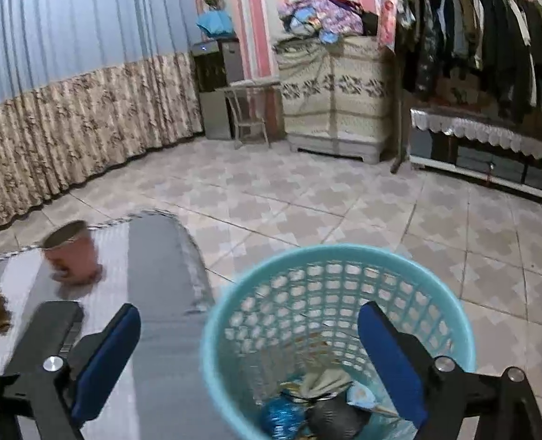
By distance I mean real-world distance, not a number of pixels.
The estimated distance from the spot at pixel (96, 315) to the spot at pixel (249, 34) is 9.3 feet.
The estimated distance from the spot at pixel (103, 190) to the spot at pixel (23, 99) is 3.4 feet.
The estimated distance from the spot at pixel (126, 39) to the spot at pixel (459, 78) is 8.7 feet.
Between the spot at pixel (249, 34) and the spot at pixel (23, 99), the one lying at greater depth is the spot at pixel (249, 34).
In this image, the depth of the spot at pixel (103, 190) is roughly 6.5 feet.
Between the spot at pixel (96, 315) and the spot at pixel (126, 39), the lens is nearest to the spot at pixel (96, 315).
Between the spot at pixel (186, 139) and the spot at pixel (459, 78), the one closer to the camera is the spot at pixel (459, 78).
